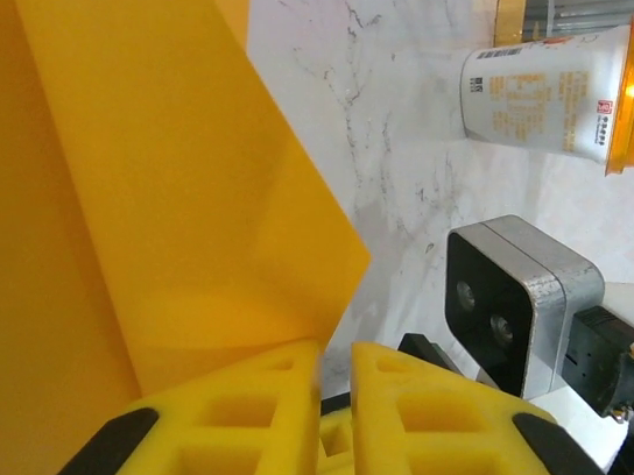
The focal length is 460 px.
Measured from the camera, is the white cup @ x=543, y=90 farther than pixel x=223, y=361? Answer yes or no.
Yes.

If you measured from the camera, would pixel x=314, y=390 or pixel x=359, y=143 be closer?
Pretty sure it's pixel x=314, y=390.

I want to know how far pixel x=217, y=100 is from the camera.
I'd say 3 inches.

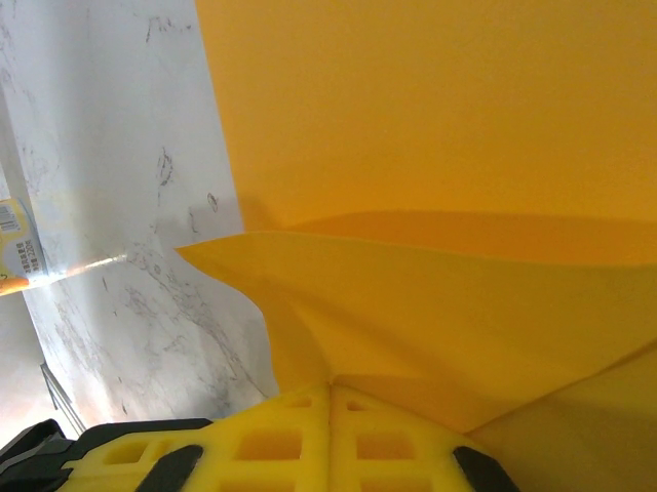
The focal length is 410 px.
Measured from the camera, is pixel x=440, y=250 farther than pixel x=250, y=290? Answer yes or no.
No.

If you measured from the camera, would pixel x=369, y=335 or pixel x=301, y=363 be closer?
Pretty sure it's pixel x=369, y=335.

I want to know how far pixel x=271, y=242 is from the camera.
I'd say 3 inches.

